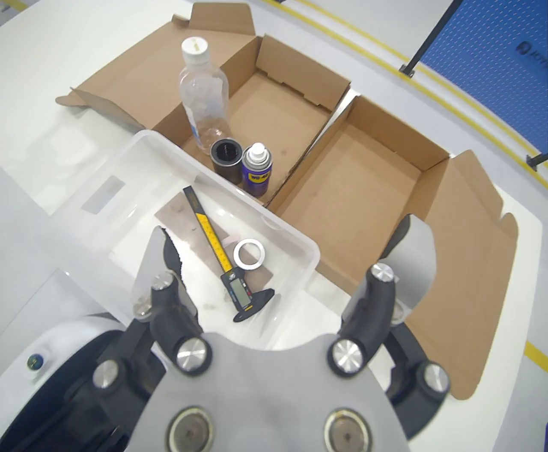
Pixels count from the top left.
* **the bottle seen at 202,84 breadth:** 63 millimeters
* **closest between the black-and-yellow ruler and the box seen at 371,170:** The black-and-yellow ruler
* **the bottle seen at 202,84 estimated length:** 174 millimeters
* **the bottle seen at 202,84–the black-and-yellow ruler seen at 248,303 distance:** 302 millimeters
